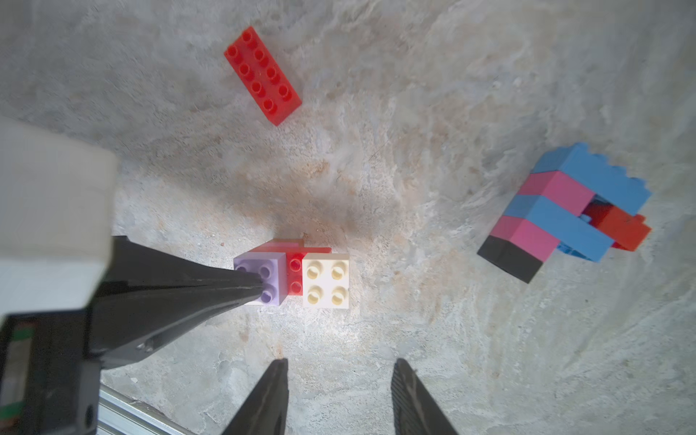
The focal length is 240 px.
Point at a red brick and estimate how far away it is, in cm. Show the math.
Location: (263, 74)
Opposite edges: (246, 87), (278, 66)
Size in pixels = √((278 − 246)² + (87 − 66)²) = 38 px
Physical size ≈ 3.2 cm
Distance from the camera = focal length × physical size ÷ size in pixels = 240 × 3.2 ÷ 38 = 20.2 cm
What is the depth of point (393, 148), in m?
0.219
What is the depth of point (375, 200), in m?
0.227
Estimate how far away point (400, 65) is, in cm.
21.0
